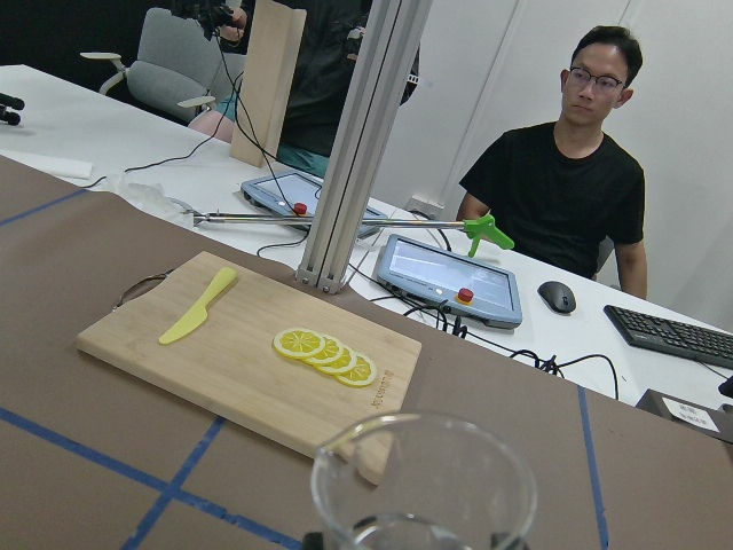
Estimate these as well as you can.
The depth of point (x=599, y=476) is 23.9 inches.
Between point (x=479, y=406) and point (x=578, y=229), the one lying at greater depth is point (x=578, y=229).
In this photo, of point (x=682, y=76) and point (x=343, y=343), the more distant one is point (x=682, y=76).
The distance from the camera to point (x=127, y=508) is 16.4 inches.
